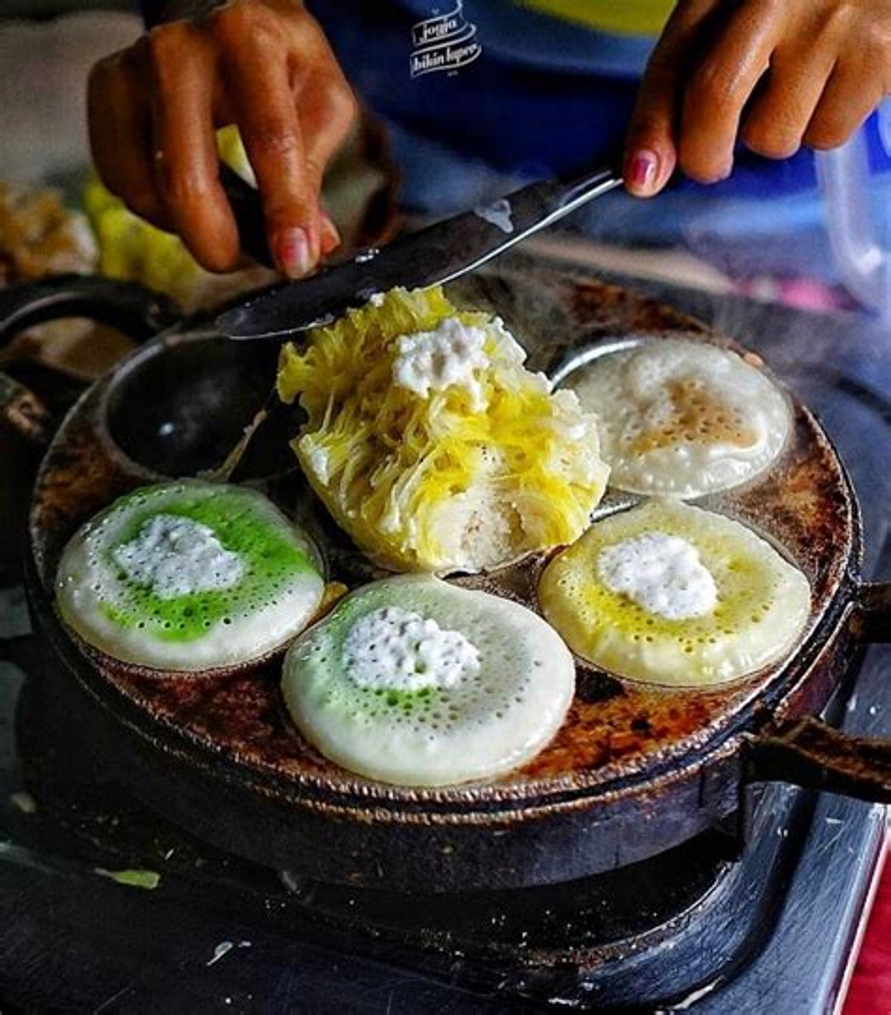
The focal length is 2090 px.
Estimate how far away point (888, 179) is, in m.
0.90
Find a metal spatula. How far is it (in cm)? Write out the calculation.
Location: (401, 256)
Opposite edges: (217, 320), (619, 181)
Size in pixels = sqrt((619 - 217)**2 + (320 - 181)**2) = 425 px
Actual size ~ 15.2 cm
Distance = focal length * actual size / size in pixels = 2090 * 15.2 / 425 = 74.7 cm
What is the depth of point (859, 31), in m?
0.75
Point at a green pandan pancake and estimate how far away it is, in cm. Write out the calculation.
Location: (188, 577)
Opposite edges: (57, 581), (320, 574)
Size in pixels = sqrt((320 - 57)**2 + (581 - 574)**2) = 263 px
Actual size ~ 8.6 cm
Distance = focal length * actual size / size in pixels = 2090 * 8.6 / 263 = 68.3 cm
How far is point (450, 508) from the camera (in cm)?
68.4
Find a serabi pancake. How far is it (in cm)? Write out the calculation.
Location: (429, 681)
Opposite edges: (282, 681), (572, 685)
Size in pixels = sqrt((572 - 282)**2 + (685 - 681)**2) = 290 px
Actual size ~ 8.9 cm
Distance = focal length * actual size / size in pixels = 2090 * 8.9 / 290 = 64.1 cm
